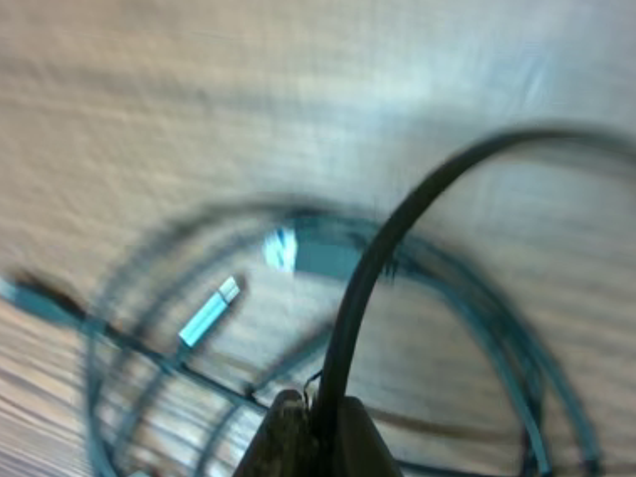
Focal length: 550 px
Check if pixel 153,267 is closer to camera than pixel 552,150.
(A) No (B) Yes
(A)
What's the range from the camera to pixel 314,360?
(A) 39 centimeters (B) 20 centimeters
(B)
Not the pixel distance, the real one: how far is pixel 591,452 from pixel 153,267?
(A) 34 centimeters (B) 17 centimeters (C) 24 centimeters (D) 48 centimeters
(B)
